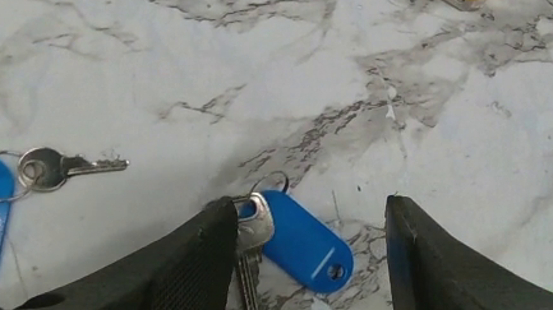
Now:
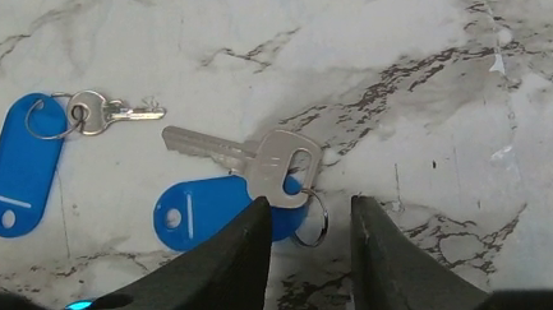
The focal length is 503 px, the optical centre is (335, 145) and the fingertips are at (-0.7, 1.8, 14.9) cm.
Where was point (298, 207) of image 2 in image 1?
[272, 234]
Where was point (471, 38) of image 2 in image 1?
[371, 93]
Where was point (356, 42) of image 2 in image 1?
[292, 97]
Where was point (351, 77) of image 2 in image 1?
[291, 124]
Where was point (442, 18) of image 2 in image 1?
[350, 78]
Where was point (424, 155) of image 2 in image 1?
[351, 181]
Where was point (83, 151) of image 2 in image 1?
[38, 209]
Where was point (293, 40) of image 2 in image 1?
[241, 94]
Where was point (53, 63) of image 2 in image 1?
out of view
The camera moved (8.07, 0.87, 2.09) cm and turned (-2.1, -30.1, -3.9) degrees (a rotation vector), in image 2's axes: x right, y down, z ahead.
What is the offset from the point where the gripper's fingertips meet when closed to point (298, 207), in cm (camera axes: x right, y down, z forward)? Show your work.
Match in image 1: (272, 234)
Lens distortion: small
Corrected for the turn = (272, 234) rotated by (2.1, 30.1, 3.9) degrees = (541, 225)
Disparity in x = 541 − 298 = 243 px
Pixels from centre = 541 − 335 = 206 px
Depth = (focal length × move right − pixels from centre × move ahead) ÷ disparity = (503 × 8.07 − 206 × 2.09) ÷ 243 = (4059.21 − 430.54) ÷ 243 = 3628.67 ÷ 243 = 14.9 cm
Right of the camera = (x − centre x) × depth ÷ focal length = (298 − 335) × 14.9 ÷ 503 = -1.1 cm
Down from the camera = (y − centre y) × depth ÷ focal length = (207 − 145) × 14.9 ÷ 503 = 1.8 cm
From the fingertips = (right, down, depth) − fingertips = (-1.1, 1.8, 14.9) − (-0.7, 1.8, 14.9) = (-0.4, 0.0, 0.0) cm
Between the fingers? yes
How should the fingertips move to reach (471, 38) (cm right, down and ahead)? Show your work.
Match in image 1: (371, 93)
Lens distortion: small
Corrected for the turn = (371, 93) rotated by (2.1, 30.1, 3.9) degrees = (683, 75)
Disparity in x = 683 − 471 = 212 px
Pixels from centre = 683 − 335 = 348 px
Depth = (focal length × move right − pixels from centre × move ahead) ÷ disparity = (503 × 8.07 − 348 × 2.09) ÷ 212 = (4059.21 − 727.32) ÷ 212 = 3331.89 ÷ 212 = 15.7 cm
Right of the camera = (x − centre x) × depth ÷ focal length = (471 − 335) × 15.7 ÷ 503 = 4.2 cm
Down from the camera = (y − centre y) × depth ÷ focal length = (38 − 145) × 15.7 ÷ 503 = -3.3 cm
From the fingertips = (right, down, depth) − fingertips = (4.2, -3.3, 15.7) − (-0.7, 1.8, 14.9) = (4.9, -5.1, 0.8) cm
Between the fingers? no
